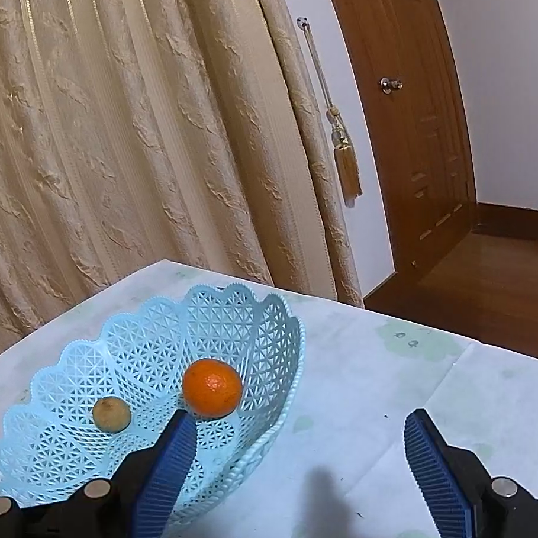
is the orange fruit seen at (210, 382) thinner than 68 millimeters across Yes
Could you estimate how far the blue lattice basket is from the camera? I'd say 200 millimeters.
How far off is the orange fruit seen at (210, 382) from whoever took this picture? Estimated at 210 millimeters.
